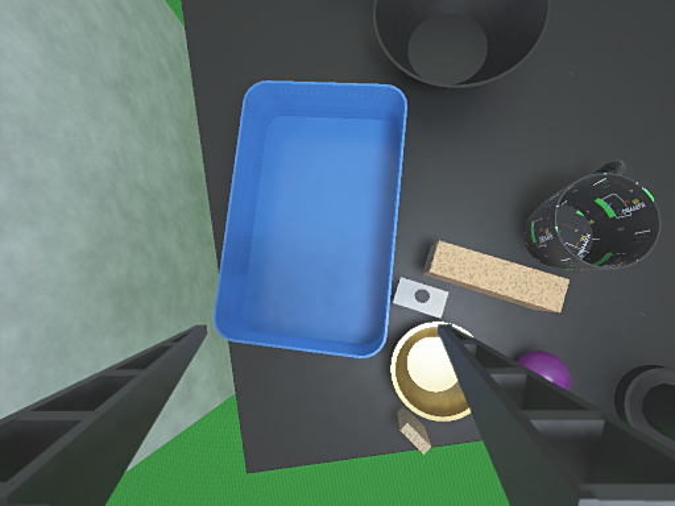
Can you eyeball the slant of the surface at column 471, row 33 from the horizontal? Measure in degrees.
around 0 deg
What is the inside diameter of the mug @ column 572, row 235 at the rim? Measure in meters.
around 0.095m
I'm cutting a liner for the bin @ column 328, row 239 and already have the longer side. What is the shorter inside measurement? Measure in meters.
around 0.193m
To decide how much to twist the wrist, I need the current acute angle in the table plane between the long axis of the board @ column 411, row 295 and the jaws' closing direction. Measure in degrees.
around 19 deg
